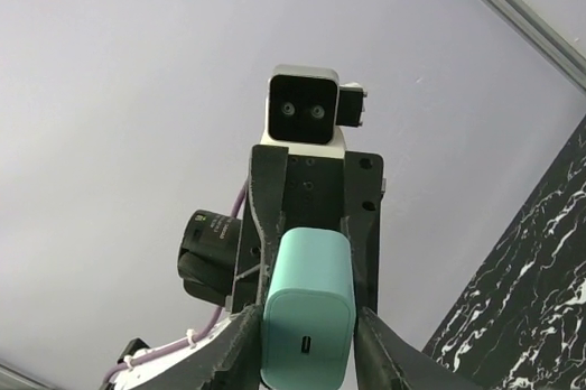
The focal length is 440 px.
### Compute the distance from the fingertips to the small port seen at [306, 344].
0.014 metres.

